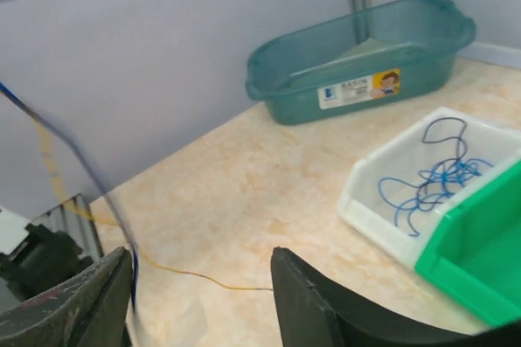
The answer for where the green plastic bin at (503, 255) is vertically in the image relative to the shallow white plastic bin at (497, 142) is down.
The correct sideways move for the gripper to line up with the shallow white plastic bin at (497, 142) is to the right.
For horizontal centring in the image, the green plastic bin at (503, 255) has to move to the left.
